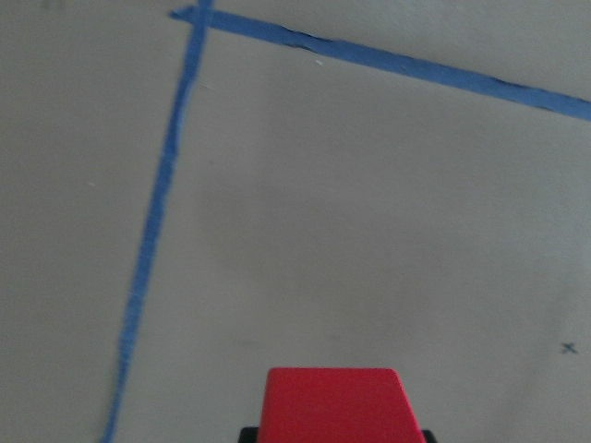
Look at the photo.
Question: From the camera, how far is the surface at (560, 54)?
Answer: ~22.3 cm

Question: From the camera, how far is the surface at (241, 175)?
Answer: ~24.0 cm

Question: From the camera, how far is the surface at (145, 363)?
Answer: ~25.0 cm

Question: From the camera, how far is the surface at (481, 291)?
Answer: ~23.2 cm

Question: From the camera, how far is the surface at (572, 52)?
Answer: ~22.2 cm

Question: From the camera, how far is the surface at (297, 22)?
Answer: ~23.4 cm

